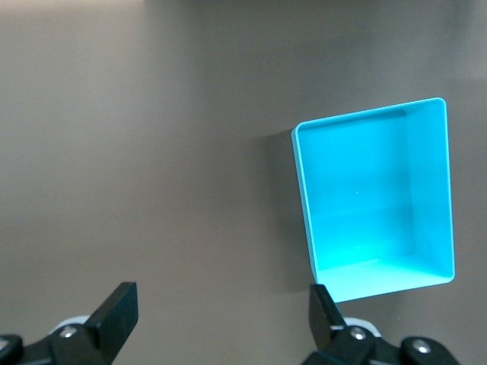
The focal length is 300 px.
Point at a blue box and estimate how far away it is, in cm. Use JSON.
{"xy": [373, 167], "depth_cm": 56.8}
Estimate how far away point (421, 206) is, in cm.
55.7
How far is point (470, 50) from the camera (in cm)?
53.4
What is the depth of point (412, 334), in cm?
62.6
